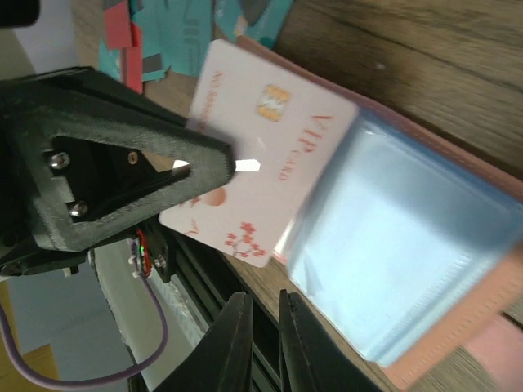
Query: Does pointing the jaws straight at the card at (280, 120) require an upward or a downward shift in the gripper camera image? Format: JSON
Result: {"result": "up"}
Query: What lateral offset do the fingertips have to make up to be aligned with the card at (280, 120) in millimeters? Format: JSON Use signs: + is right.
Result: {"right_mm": 5}
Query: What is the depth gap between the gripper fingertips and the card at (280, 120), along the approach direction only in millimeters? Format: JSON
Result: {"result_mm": 42}
